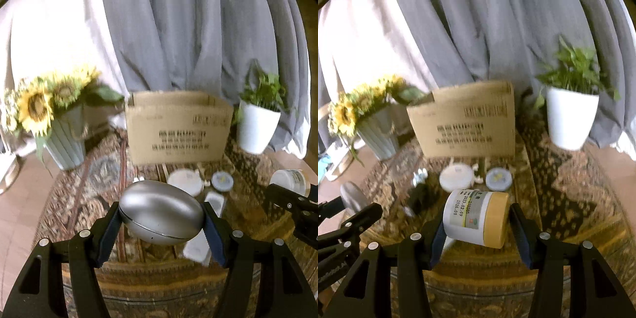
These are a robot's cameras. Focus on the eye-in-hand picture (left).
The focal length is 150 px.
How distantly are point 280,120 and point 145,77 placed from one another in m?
0.48

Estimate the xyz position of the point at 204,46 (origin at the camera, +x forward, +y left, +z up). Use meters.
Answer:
(0.313, -0.124, 0.310)

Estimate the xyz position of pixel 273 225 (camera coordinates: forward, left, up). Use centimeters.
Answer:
(21.5, -22.9, -13.1)

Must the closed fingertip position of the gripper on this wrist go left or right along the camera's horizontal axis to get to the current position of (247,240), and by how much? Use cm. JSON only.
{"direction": "right", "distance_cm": 4.7}

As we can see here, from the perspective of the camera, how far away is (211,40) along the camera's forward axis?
0.987 feet

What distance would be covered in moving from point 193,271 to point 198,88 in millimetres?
463

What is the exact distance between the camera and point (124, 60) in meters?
0.41

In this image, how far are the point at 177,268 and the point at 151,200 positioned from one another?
16.2 centimetres

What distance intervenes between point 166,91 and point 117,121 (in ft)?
0.68

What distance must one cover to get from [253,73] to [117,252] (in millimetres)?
615

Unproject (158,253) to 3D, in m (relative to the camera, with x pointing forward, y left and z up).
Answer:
(0.199, 0.002, -0.146)

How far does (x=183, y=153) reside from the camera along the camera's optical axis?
35.1 centimetres

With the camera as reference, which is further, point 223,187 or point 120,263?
point 223,187

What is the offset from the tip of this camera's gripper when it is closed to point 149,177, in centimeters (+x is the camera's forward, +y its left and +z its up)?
(21.1, 2.4, -0.1)

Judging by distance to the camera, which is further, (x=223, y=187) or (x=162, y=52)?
(x=162, y=52)

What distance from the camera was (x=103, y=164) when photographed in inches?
14.94

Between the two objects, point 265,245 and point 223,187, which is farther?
point 223,187

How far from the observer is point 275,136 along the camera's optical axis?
0.42 m

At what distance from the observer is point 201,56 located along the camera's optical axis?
0.34 m

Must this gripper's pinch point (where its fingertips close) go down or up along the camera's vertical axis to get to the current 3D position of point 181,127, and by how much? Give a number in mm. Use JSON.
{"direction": "up", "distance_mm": 106}

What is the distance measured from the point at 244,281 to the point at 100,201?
292mm

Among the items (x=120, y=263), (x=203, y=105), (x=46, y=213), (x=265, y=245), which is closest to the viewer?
(x=265, y=245)

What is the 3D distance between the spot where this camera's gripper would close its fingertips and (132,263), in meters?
0.14

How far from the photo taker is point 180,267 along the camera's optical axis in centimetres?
17.9

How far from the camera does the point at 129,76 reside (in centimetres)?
45.5

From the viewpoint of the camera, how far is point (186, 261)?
0.613ft

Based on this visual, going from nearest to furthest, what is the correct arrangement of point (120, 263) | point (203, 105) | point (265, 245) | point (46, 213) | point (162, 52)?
point (265, 245) < point (120, 263) < point (46, 213) < point (162, 52) < point (203, 105)
